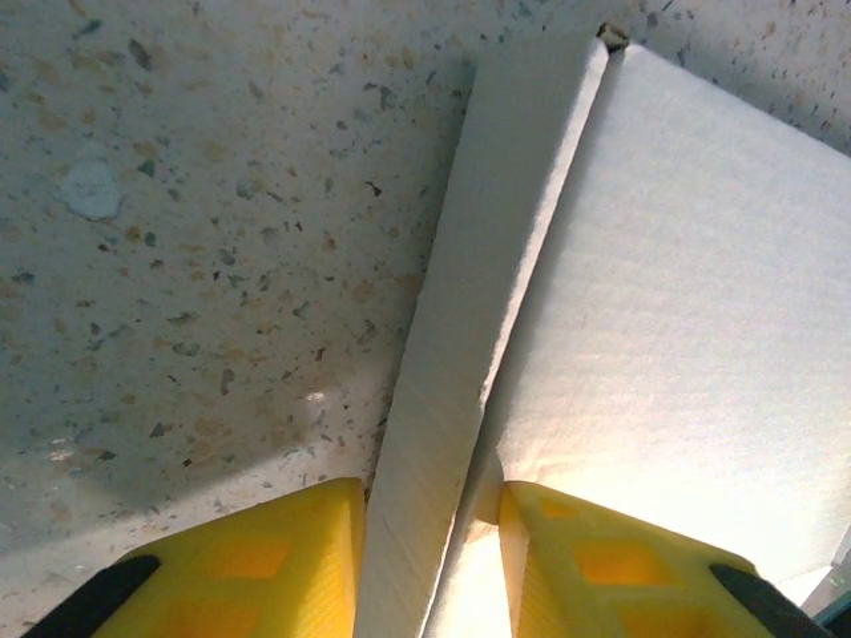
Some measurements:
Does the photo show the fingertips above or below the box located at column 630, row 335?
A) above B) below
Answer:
B) below
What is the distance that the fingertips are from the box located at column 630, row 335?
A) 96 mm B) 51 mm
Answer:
B) 51 mm
